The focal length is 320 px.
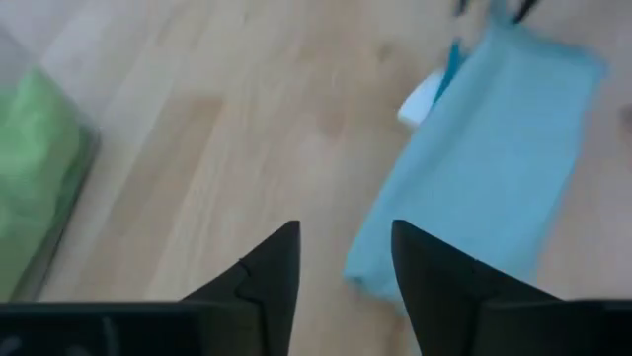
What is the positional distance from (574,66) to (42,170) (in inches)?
14.28

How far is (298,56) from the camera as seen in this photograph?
267mm

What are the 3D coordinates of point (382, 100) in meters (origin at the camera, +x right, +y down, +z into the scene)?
(0.048, -0.060, 0.241)

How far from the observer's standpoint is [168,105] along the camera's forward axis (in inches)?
9.95

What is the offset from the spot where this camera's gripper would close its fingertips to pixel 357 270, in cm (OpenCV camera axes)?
(1.3, 3.2, 7.4)

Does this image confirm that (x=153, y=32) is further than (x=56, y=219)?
Yes

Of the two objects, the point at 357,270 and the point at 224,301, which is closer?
the point at 224,301

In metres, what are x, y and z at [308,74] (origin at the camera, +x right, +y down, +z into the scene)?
(-0.008, -0.085, 0.257)

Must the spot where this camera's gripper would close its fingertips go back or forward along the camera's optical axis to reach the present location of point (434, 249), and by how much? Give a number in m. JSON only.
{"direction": "back", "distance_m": 0.029}

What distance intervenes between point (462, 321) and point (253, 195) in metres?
0.167

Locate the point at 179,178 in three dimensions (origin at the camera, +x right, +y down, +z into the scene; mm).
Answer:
(-97, -2, 222)

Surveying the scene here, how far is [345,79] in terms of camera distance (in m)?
0.253

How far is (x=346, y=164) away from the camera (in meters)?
0.218

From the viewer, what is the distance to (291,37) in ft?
0.914

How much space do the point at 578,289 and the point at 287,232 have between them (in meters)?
0.178

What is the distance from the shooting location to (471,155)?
8.05 inches

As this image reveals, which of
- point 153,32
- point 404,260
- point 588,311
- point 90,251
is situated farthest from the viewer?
point 153,32

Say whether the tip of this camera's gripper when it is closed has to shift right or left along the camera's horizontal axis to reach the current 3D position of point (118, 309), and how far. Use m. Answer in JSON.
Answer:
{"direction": "left", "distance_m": 0.032}

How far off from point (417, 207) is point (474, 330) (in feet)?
0.448

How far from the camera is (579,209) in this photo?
0.635 ft

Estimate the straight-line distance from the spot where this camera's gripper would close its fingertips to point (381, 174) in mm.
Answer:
111

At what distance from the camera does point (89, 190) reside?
0.223m

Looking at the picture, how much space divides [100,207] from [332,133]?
0.550ft

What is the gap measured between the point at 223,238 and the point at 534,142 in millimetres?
210

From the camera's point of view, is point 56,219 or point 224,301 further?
point 56,219

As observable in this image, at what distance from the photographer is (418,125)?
22.7cm

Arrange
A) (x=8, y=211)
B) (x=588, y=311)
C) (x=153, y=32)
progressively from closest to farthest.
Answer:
(x=588, y=311)
(x=8, y=211)
(x=153, y=32)
